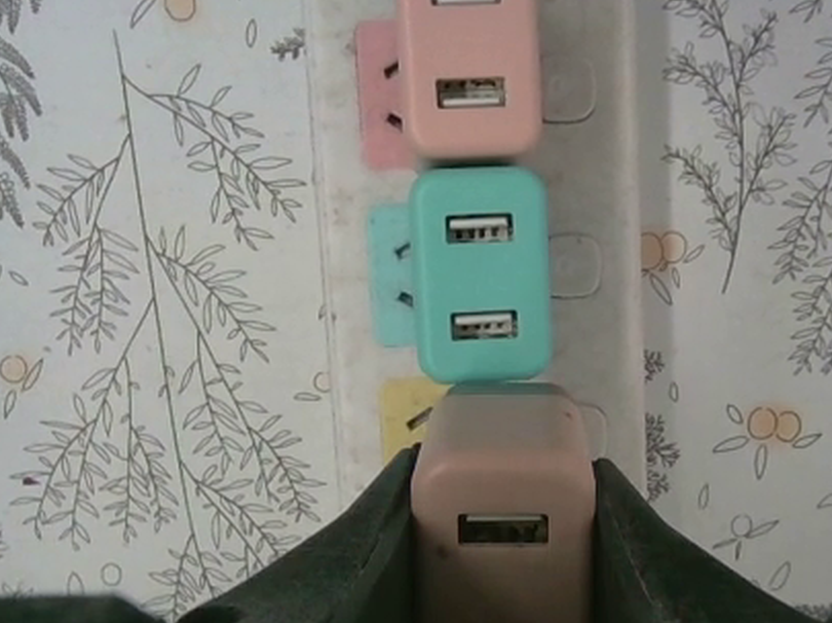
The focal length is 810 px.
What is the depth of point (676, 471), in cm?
23.8
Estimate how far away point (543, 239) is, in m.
0.150
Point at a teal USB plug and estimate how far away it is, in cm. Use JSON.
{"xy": [477, 216], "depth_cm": 15.0}
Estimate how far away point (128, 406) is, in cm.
22.1
